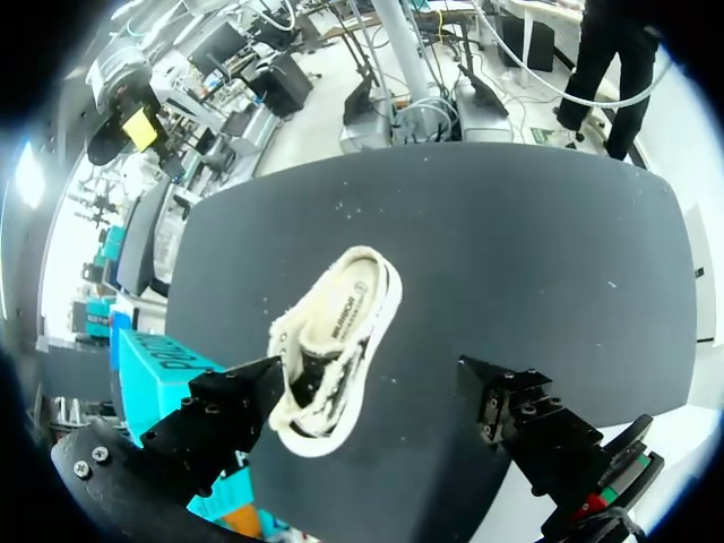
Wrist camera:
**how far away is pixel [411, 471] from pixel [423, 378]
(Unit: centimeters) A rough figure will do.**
12cm

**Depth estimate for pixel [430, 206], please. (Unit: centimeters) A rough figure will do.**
28cm

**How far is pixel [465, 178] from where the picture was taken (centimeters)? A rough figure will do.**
27cm

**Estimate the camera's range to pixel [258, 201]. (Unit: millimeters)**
415mm

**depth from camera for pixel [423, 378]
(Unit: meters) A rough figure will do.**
0.24m

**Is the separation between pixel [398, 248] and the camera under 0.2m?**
no

